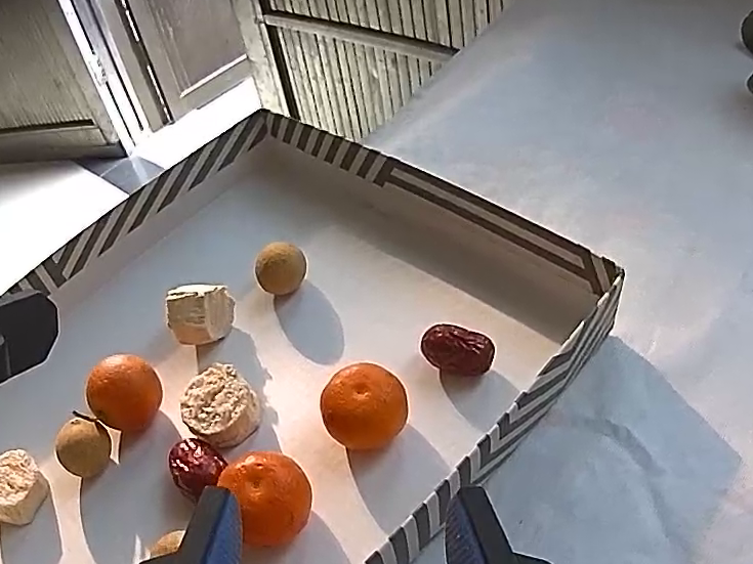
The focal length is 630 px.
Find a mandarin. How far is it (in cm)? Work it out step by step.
Pixel: (365, 398)
Edges: (320, 406), (408, 406)
Size in the image = 408 - 320 = 88 px
Physical size ~ 3.1 cm
Depth = focal length * physical size / size in the image = 630 * 3.1 / 88 = 22.2 cm
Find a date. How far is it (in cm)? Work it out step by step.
Pixel: (461, 352)
Edges: (421, 339), (492, 362)
Size in the image = sqrt((492 - 421)**2 + (362 - 339)**2) = 75 px
Physical size ~ 2.9 cm
Depth = focal length * physical size / size in the image = 630 * 2.9 / 75 = 24.4 cm
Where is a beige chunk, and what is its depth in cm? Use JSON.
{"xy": [11, 486], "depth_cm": 23.7}
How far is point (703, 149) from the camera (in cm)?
30.8
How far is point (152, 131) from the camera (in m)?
1.94
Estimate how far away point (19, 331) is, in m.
0.14
